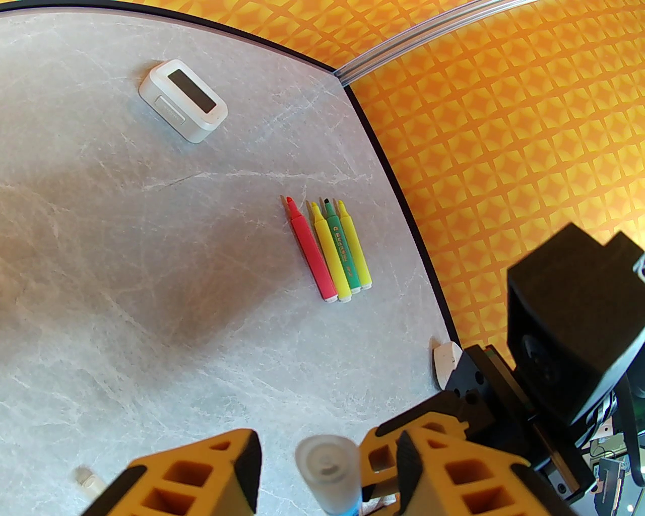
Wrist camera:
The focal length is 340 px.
From the gripper camera's point of view, where exactly is the small whitish cylinder? Please answer with x, y, z in mm using the axes x right, y up, z backward.
=> (-139, -125, -130)
In mm, what are the coordinates of the white digital timer in a camera-aligned frame (x right, y up, z backward) whose origin is the gripper's fingertip point?
=> (-117, 199, -160)
